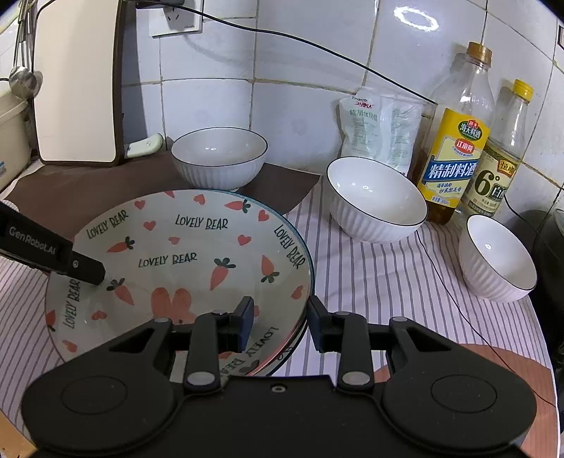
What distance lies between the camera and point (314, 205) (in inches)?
12.93

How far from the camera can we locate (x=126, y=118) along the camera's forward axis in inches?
14.77

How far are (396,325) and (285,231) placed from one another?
0.117 m

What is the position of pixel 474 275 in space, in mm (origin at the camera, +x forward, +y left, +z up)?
(223, -207, -32)

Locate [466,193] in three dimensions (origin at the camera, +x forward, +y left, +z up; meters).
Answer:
(0.313, -0.276, 0.075)

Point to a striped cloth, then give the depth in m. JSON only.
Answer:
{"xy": [388, 282], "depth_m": 0.252}

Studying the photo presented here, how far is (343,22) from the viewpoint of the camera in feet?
0.775

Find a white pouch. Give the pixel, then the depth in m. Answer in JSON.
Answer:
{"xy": [381, 130], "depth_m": 0.305}

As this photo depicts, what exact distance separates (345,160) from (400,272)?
14.3cm

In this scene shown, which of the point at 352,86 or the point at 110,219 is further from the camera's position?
the point at 352,86

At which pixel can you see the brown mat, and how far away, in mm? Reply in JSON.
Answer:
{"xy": [282, 186], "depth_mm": 353}

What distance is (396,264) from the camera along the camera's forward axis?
0.888 feet

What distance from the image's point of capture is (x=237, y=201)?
0.206m

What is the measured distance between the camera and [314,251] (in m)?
0.275

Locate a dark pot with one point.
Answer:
(550, 282)

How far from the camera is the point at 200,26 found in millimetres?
264

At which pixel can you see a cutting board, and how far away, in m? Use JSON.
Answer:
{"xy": [78, 81], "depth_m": 0.287}

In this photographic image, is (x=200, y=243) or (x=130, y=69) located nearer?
(x=200, y=243)

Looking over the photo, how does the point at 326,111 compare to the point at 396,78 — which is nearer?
the point at 396,78

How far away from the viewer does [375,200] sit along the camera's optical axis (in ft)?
1.022

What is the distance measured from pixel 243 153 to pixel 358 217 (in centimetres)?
18.7

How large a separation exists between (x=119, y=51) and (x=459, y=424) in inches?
18.79
